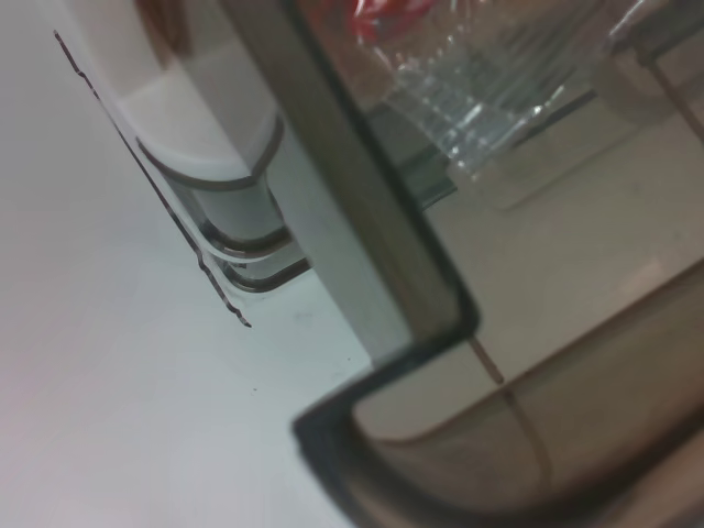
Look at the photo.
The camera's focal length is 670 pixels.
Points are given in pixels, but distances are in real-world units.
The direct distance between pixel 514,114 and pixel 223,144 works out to 66 mm.
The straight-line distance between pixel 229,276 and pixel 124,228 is 66 mm.
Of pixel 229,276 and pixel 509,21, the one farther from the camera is pixel 229,276.
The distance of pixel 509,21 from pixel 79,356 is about 295 mm.
